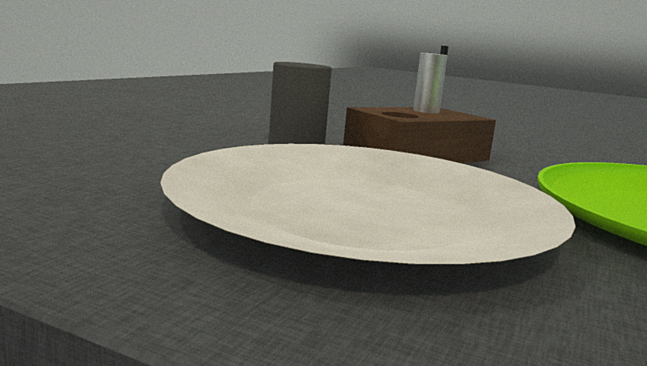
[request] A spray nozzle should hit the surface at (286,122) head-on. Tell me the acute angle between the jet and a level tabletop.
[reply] 0°
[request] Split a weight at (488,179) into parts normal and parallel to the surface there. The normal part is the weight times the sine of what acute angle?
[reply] 74°
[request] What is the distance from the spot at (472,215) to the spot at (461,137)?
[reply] 16.8 cm
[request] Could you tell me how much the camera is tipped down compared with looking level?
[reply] 15°
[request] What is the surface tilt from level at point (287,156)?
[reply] 16°
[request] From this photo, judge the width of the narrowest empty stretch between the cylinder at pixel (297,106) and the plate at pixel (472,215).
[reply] 4.5 cm
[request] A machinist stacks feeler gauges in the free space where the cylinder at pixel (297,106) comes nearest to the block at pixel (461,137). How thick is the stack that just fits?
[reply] 1.9 cm
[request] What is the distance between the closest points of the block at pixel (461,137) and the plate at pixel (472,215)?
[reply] 2.3 cm
